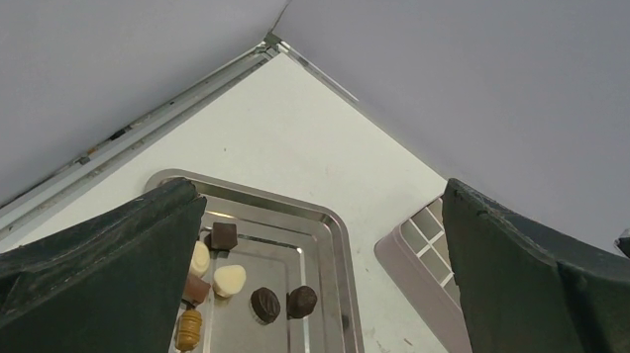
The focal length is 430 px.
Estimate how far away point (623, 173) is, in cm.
71.3
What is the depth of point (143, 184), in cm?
47.7
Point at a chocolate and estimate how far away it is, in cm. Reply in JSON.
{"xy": [264, 304], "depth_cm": 44.1}
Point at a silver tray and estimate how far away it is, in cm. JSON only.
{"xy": [291, 252], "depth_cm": 51.6}
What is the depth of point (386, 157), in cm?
75.6
